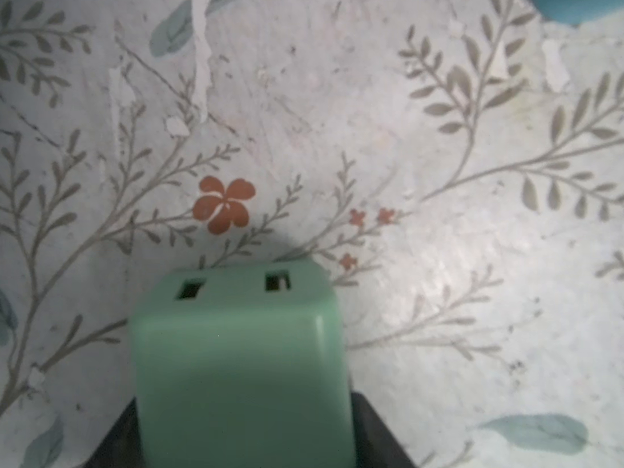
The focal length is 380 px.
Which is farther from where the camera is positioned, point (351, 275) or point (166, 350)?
point (351, 275)

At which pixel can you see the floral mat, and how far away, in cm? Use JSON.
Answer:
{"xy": [469, 270], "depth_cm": 9.9}

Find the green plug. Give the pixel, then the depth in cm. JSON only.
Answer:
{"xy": [238, 370], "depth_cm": 7.2}

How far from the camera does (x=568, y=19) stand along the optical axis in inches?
3.35

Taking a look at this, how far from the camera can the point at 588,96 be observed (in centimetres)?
9.2

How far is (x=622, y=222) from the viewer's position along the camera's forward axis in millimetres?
100

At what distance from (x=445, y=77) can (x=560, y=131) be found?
0.028 m

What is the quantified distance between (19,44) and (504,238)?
0.118 m

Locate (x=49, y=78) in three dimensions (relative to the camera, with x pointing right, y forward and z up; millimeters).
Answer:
(-60, 76, 33)

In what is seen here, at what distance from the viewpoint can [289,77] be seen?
0.083 m

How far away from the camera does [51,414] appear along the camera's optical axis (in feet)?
0.314

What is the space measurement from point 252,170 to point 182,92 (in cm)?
2.3

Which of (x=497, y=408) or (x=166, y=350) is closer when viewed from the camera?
(x=166, y=350)

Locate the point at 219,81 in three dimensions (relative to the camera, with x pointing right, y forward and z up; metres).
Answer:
(-0.021, 0.081, 0.032)

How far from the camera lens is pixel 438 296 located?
0.099m

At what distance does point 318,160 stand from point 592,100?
59 millimetres

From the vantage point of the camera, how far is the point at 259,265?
8.9 centimetres

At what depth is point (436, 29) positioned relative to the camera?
8.4cm
